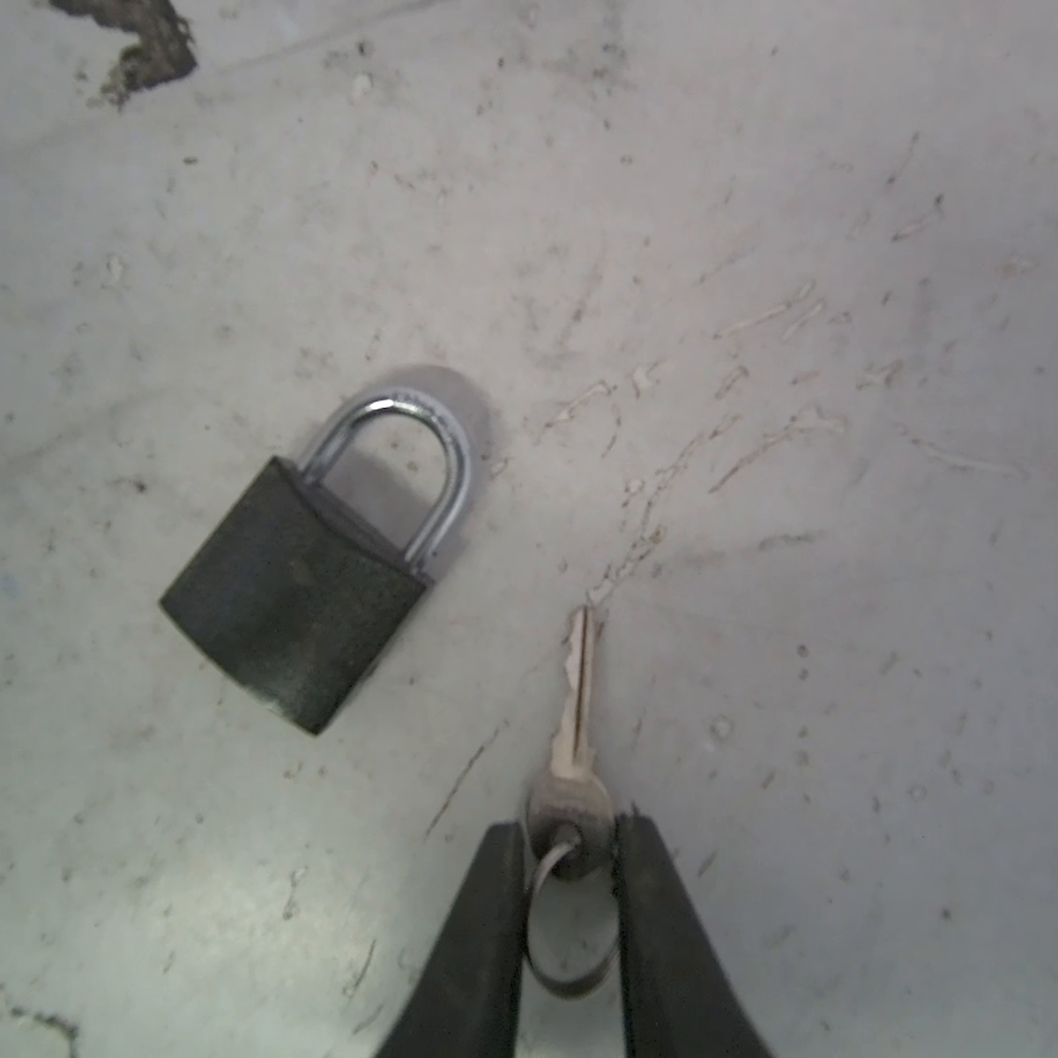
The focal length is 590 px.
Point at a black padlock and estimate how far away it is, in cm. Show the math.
Pixel: (295, 592)
Edge pixels: (256, 477), (416, 603)
Size in pixels = sqrt((416 - 256)^2 + (603 - 477)^2) = 204 px
True size: about 3.1 cm
Distance = focal length * true size / size in pixels = 590 * 3.1 / 204 = 9.0 cm
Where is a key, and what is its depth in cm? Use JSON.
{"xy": [571, 813], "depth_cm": 9.7}
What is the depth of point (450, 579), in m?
0.103
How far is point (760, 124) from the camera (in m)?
0.108
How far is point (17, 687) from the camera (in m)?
0.101
